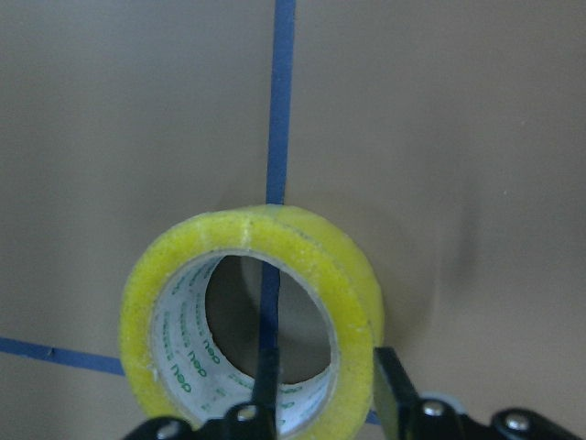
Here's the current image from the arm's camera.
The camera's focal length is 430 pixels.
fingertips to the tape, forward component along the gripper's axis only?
2.9 centimetres
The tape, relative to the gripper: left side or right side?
Left
